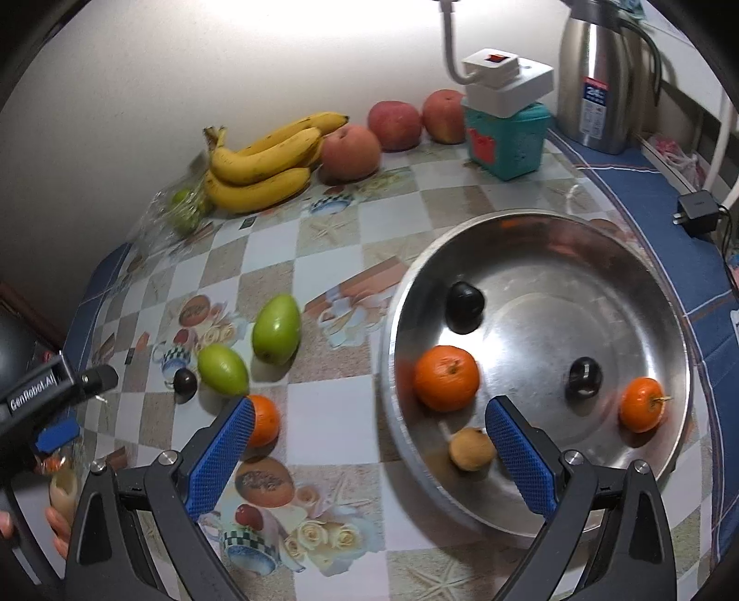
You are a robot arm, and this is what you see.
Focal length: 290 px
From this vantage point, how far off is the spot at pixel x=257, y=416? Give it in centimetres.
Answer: 16.8 cm
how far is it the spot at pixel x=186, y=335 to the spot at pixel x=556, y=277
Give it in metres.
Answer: 0.357 m
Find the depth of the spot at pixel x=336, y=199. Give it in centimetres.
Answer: 29.7 cm
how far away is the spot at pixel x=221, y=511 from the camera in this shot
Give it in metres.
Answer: 0.161 m
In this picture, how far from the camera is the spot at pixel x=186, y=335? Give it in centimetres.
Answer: 25.9 cm
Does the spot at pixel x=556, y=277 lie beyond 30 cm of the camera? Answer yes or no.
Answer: no
